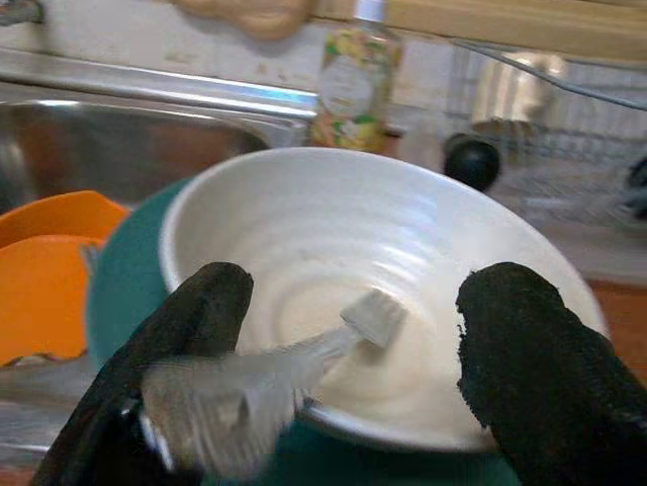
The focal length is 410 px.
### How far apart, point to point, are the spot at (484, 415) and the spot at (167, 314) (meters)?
~0.066 m

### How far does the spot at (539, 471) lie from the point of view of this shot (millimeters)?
~67 mm

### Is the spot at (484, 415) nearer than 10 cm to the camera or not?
Yes

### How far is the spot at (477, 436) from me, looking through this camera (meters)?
~0.096 m

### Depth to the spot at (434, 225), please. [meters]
~0.214 m

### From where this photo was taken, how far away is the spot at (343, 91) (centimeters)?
~41.3 cm

